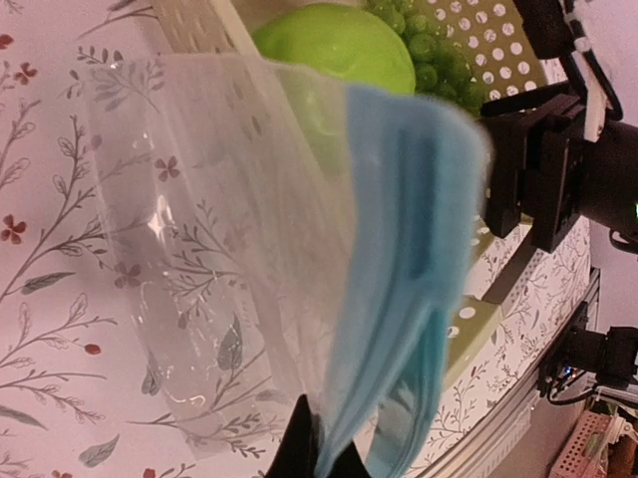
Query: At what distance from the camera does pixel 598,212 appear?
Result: I'd estimate 12.9 centimetres.
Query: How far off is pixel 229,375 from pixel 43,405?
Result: Estimated: 10.6 centimetres.
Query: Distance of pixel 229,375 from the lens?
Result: Somewhere near 17.0 centimetres.
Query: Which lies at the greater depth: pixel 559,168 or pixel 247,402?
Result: Pixel 247,402, I'd say.
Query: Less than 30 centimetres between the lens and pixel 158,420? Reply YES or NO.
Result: YES
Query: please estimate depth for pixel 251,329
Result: 17.6 centimetres or so.
